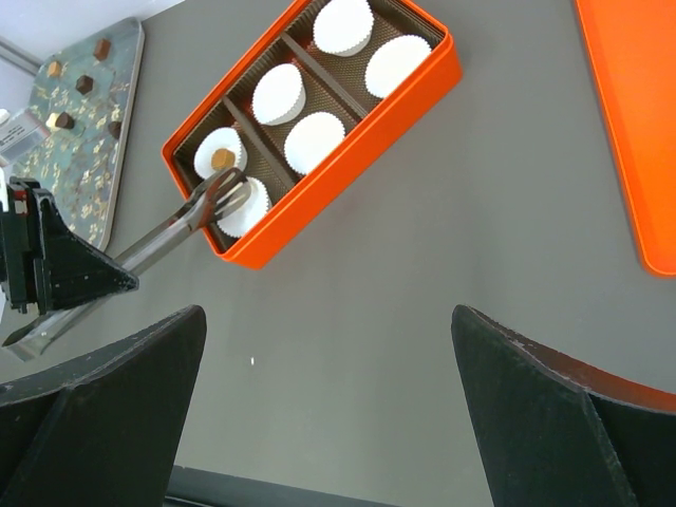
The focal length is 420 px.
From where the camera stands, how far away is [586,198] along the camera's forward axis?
347 mm

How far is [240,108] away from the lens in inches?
20.09

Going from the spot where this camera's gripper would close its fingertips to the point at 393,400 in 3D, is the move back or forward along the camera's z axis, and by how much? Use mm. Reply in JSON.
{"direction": "forward", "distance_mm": 230}

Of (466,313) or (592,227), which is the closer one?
(466,313)

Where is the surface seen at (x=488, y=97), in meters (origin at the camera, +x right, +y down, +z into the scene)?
(0.149, -0.158, 0.407)

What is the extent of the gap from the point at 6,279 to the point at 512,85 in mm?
470

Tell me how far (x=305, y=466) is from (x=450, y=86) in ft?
1.338

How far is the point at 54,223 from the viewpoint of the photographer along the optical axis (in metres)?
0.324

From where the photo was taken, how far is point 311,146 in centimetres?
44.7

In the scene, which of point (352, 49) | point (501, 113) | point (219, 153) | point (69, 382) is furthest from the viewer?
point (219, 153)

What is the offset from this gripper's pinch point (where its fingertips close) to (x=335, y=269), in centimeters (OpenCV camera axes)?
(0.1, -0.7, 28.9)

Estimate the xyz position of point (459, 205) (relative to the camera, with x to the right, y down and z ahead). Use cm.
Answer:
(11.6, -4.9, 39.4)

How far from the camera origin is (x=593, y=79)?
36.7cm

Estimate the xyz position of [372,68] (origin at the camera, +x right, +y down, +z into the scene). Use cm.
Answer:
(3.7, -20.2, 44.1)

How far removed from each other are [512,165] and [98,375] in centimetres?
38.1

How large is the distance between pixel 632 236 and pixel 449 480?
0.248m

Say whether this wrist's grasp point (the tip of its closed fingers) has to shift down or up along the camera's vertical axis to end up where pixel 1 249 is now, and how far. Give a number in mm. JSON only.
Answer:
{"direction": "up", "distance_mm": 25}

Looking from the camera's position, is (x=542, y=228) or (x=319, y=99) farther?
(x=319, y=99)

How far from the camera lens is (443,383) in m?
0.363

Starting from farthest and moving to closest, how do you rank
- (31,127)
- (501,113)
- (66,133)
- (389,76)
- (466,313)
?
1. (66,133)
2. (389,76)
3. (501,113)
4. (31,127)
5. (466,313)

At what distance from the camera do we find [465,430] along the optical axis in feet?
1.138

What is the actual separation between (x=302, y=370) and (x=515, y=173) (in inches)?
11.12

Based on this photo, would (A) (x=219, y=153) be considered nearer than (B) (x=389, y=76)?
No

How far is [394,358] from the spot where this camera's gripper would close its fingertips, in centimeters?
25.7

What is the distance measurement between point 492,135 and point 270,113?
252 mm

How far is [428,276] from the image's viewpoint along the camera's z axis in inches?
15.45

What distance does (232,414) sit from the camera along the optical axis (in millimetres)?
453
